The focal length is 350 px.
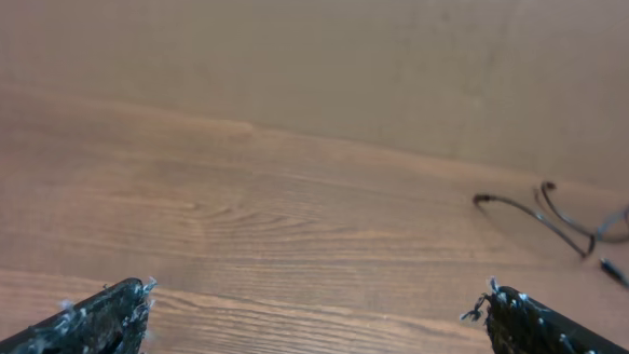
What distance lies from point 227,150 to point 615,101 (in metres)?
0.672

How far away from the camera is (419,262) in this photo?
0.380 m

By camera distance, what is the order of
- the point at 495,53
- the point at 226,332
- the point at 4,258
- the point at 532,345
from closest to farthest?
1. the point at 532,345
2. the point at 226,332
3. the point at 4,258
4. the point at 495,53

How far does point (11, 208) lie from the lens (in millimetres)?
342

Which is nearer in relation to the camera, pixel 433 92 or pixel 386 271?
pixel 386 271

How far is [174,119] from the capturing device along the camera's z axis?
1.899 ft

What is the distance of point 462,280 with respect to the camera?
0.368 m

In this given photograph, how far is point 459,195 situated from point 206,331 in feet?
1.349

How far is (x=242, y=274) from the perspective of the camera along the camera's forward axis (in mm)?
323

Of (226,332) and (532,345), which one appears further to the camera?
(226,332)

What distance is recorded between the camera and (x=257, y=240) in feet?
1.203

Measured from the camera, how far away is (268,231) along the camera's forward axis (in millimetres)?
382

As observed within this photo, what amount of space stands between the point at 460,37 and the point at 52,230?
59.5cm

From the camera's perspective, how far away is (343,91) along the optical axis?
1.966 ft

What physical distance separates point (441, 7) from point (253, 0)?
0.953ft

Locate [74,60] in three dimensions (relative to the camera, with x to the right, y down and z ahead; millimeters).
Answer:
(-395, -192, 582)

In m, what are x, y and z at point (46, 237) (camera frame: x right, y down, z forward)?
(-0.241, 0.055, 0.319)

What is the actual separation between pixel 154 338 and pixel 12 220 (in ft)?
0.644

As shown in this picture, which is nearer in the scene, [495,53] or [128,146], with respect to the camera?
[128,146]

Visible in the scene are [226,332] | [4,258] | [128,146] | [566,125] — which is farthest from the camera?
[566,125]

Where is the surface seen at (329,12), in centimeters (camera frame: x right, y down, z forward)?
(2.4, -25.5, 54.0)

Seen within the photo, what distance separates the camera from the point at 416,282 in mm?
354

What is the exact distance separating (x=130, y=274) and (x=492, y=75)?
1.953ft
